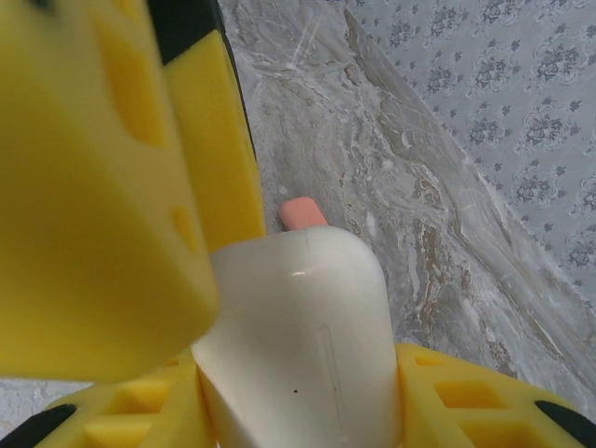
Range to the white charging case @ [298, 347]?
6.9 centimetres.
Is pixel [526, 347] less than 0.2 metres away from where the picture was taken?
No.
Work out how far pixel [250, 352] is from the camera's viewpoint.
7.0 centimetres.
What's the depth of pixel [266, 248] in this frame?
7.1 centimetres.
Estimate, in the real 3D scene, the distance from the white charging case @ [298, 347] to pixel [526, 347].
46.8 centimetres.
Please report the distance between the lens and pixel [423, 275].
43.0 centimetres.
